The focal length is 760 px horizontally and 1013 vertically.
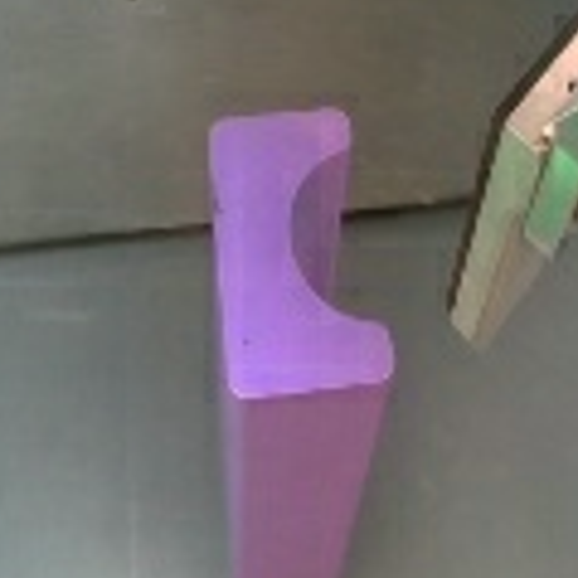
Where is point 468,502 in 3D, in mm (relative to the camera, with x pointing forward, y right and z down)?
(311, 72, 65)

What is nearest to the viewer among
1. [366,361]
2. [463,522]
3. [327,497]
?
[366,361]

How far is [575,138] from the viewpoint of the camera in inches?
4.09

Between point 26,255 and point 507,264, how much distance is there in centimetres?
27.5

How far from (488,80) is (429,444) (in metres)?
0.131

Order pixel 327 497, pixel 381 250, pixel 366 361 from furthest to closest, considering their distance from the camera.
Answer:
pixel 381 250, pixel 327 497, pixel 366 361

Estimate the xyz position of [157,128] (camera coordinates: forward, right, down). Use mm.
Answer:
(339, -59, -54)

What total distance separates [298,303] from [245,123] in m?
0.042

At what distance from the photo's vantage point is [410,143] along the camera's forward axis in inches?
14.02

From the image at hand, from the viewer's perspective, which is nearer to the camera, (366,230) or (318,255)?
(318,255)

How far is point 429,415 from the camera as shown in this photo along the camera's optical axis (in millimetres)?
326

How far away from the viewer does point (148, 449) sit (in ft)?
1.026

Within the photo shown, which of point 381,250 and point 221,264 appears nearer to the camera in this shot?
point 221,264

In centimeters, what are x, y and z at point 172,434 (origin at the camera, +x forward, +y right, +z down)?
(31.6, -4.9, 4.5)

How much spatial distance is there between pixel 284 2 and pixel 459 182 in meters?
0.105

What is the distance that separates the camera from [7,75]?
32.6cm

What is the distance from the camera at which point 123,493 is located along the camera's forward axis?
12.00 inches

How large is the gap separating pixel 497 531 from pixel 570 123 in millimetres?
227

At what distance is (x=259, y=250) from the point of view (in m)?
0.173

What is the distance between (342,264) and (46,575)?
0.163 m

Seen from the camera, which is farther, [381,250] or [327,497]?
[381,250]

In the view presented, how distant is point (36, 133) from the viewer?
13.08 inches

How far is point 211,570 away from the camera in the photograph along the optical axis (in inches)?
11.57
